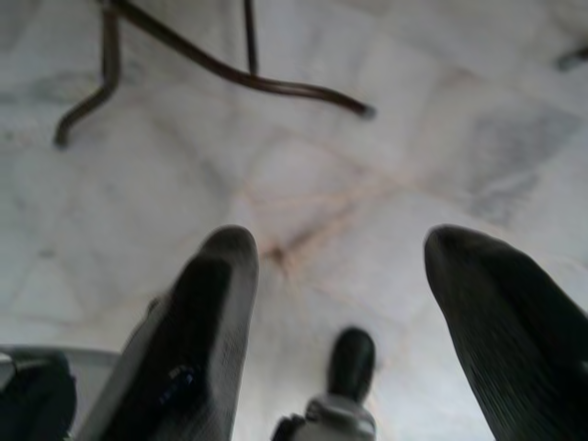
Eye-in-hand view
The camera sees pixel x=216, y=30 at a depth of 83 cm.
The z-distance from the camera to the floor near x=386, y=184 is 68 cm.
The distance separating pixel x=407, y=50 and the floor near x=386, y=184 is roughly 34 cm.
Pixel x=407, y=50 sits 81 cm from the camera.
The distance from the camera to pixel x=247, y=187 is 72 cm.
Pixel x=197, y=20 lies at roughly 84 cm from the camera.
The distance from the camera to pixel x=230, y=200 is 73 cm.
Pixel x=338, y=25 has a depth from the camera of 82 cm.
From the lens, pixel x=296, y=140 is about 73 cm away.
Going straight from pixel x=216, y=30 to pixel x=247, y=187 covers 39 cm.
